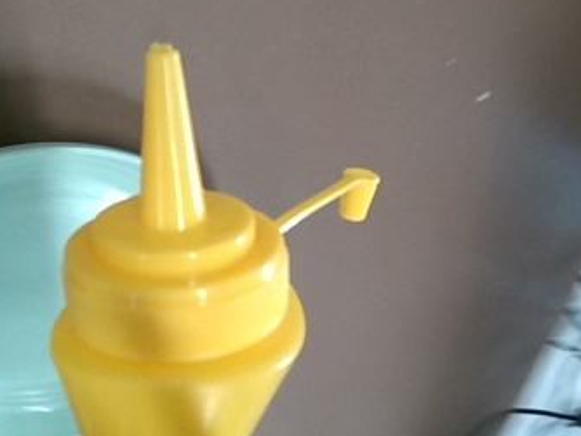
From this vantage point, how far off is the point at (256, 400) in inches? Reply in plain English. Close to 3.9 inches.
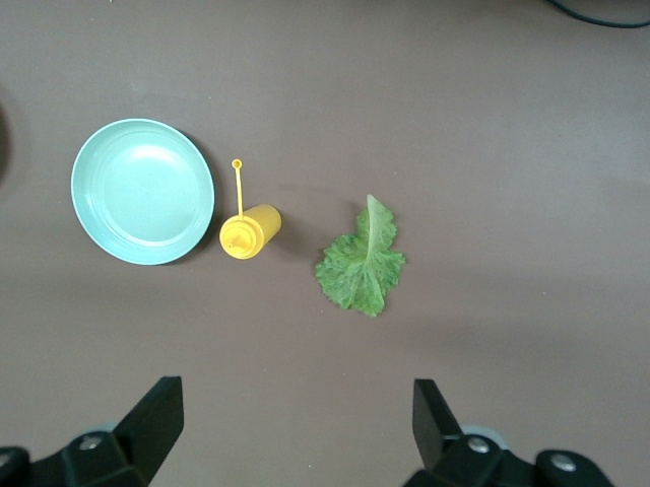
From this vantage point, how far off is the point at (135, 281) in inches? Reply in plain English. Close to 23.0 inches.
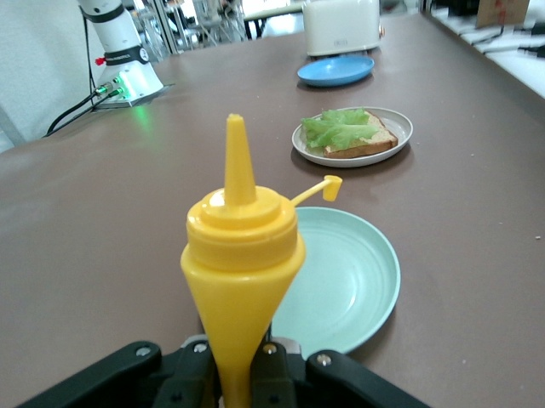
From this vantage point, how far off is the point at (286, 71) in inches? Reply in plain English. Close to 39.9 inches.
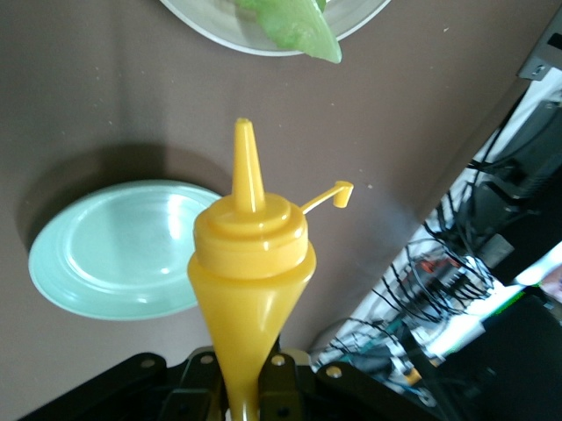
From this vantage point, how far off is the point at (387, 241) in inches? Reply in plain English. Close to 21.0 inches.
